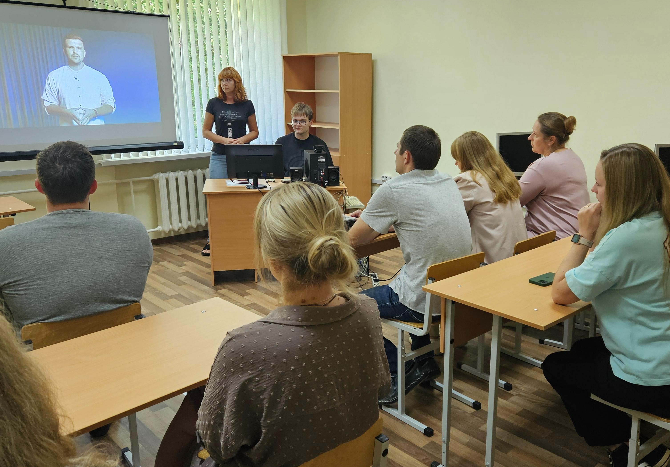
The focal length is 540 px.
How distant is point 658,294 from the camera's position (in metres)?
1.70

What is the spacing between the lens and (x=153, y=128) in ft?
17.5

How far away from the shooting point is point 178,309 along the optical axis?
199cm

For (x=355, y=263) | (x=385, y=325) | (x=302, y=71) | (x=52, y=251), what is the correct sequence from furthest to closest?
(x=302, y=71)
(x=385, y=325)
(x=52, y=251)
(x=355, y=263)

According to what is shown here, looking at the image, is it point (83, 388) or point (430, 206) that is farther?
point (430, 206)

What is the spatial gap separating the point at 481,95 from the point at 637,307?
11.4 feet

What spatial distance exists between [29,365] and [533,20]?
15.1 ft

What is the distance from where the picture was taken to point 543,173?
3373 mm

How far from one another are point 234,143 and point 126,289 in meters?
3.28

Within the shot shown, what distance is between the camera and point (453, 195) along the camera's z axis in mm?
2566

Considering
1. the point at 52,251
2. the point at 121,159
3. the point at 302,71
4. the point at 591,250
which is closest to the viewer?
the point at 52,251

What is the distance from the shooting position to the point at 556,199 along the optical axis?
3438 mm

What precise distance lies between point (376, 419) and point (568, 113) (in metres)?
3.79

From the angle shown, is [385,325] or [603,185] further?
[385,325]

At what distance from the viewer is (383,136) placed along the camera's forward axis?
5895mm

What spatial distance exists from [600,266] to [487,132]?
11.1 feet

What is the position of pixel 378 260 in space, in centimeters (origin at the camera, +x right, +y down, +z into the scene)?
(41, 26, 512)

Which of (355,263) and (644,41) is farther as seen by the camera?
(644,41)

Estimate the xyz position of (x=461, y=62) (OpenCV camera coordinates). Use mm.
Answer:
(1165, -1568, 4974)

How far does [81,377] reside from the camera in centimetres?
149

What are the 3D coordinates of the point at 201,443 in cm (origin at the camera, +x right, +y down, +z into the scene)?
(-30, 48, 122)

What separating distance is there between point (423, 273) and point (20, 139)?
3.91 m

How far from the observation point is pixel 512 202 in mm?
2974
